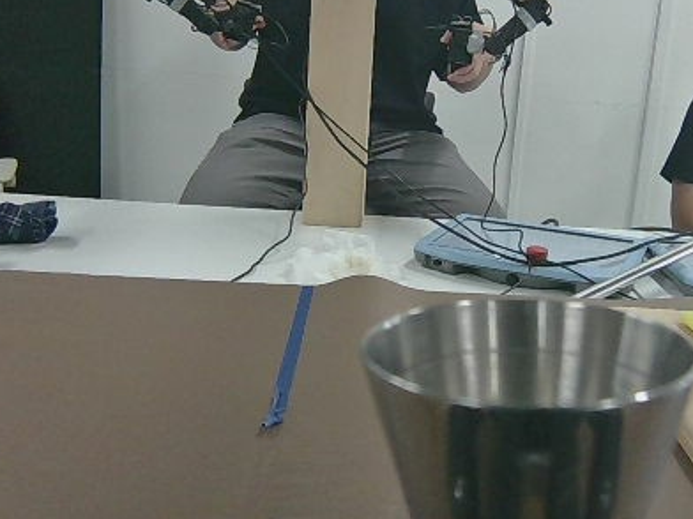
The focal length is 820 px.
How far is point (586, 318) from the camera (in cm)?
17.1
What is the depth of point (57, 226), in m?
1.171
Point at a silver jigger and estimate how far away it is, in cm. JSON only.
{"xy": [533, 413], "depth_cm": 12.7}
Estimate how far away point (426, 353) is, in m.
0.165
